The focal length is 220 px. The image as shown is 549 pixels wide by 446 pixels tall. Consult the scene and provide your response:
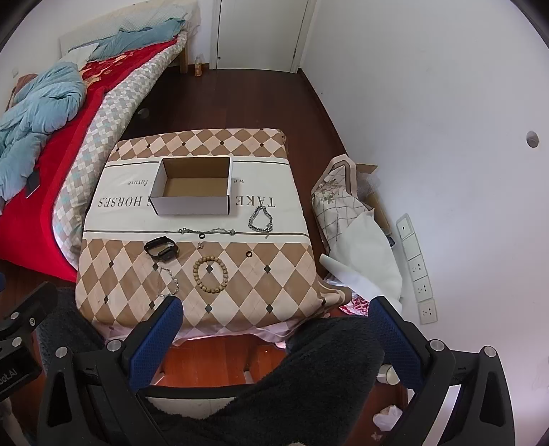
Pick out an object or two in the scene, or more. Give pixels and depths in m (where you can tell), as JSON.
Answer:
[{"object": "checked cloth-covered table", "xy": [277, 263], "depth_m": 0.463}, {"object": "thin necklace", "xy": [209, 232]}, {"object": "black wristband", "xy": [161, 248], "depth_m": 0.435}, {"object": "thin silver bracelet", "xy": [168, 282]}, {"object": "wooden bead bracelet", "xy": [209, 275]}, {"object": "chunky silver chain", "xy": [261, 220]}]

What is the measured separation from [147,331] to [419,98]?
100.8 centimetres

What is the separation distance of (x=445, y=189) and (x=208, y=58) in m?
2.313

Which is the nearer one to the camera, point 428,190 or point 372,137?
point 428,190

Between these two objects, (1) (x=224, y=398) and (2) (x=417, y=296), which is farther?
(2) (x=417, y=296)

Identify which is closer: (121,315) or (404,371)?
(404,371)

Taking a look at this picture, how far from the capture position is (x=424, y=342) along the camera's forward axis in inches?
2.42

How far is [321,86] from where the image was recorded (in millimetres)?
1563

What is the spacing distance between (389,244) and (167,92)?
6.603 feet

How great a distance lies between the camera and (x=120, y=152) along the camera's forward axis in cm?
55.6

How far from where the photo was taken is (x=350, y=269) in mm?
752

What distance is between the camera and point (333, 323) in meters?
0.392

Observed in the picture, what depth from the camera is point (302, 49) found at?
1760 millimetres

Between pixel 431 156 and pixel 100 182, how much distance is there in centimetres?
110.5

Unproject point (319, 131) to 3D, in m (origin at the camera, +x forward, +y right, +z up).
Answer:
(1.488, 0.328, 0.668)

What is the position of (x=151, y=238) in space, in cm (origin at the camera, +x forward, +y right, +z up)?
(44.2, -27.7, -3.1)

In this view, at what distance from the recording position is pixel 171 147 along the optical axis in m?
0.589

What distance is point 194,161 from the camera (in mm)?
495
